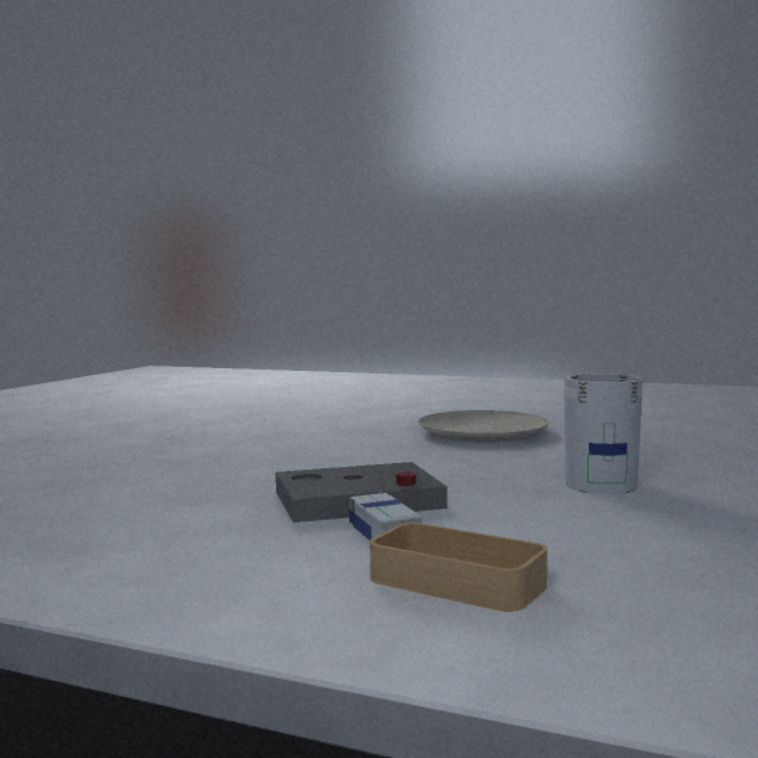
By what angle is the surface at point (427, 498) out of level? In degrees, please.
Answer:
90
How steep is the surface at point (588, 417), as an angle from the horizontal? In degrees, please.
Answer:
89
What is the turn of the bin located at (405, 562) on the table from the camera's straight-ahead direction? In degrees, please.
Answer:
57
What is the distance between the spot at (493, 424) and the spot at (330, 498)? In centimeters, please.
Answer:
40.5
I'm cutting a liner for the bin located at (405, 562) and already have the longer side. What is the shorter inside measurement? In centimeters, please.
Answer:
4.6
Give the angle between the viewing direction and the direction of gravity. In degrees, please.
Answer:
83
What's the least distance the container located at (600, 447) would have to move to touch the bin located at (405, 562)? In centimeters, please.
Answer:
20.4
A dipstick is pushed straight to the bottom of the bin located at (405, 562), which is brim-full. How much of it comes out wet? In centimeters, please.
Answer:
2.0
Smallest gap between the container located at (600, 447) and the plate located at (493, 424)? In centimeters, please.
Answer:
14.0
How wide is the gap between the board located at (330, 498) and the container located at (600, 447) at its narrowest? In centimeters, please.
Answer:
11.7
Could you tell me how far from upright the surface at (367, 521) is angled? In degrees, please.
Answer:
1
